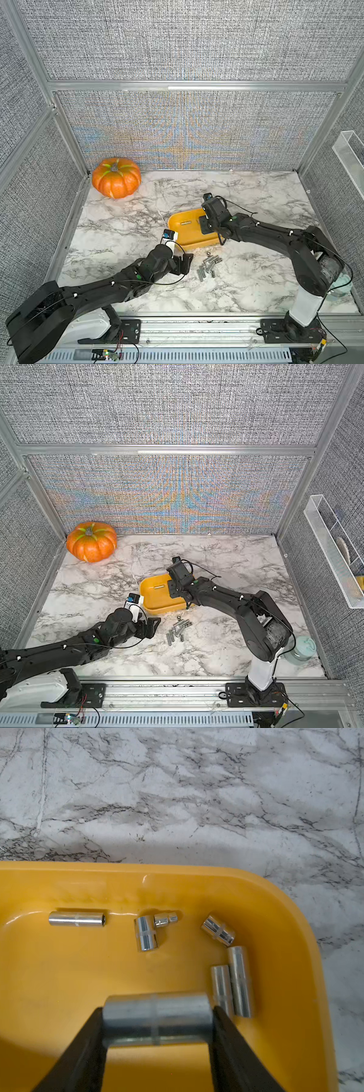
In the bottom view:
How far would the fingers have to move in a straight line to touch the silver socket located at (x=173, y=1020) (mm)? About 16 millimetres.
